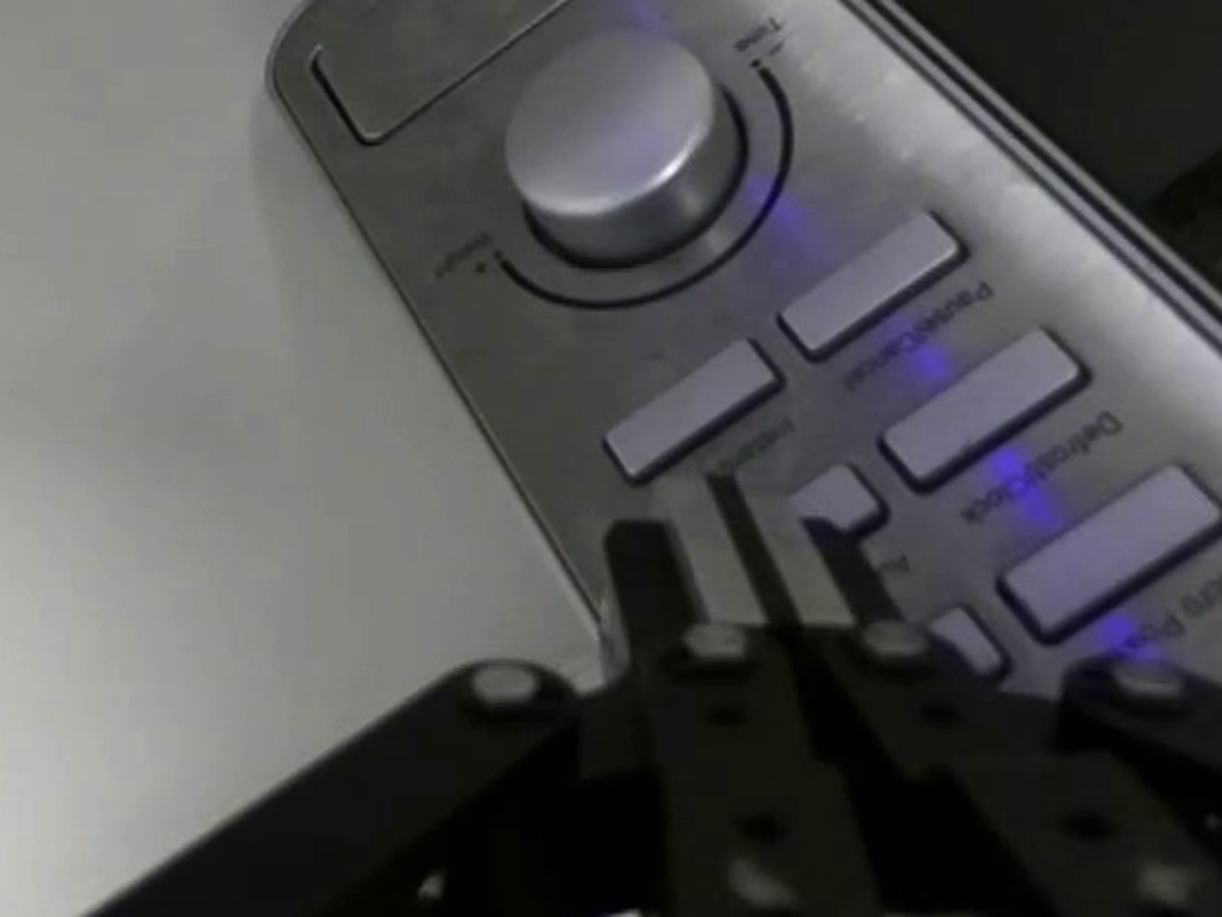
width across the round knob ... 3.1 cm
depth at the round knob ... 20.0 cm
